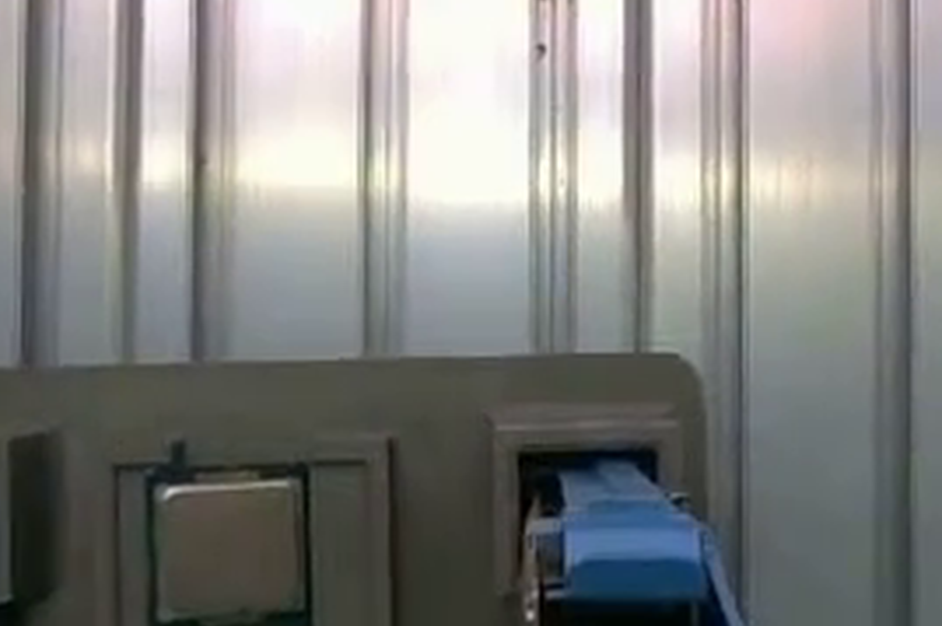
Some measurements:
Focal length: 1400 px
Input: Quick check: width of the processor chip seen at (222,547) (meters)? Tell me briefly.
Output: The physical width of the processor chip seen at (222,547) comes out to 0.032 meters.
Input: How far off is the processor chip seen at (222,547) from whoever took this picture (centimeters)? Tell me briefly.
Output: The processor chip seen at (222,547) is at a depth of 30.5 centimeters.
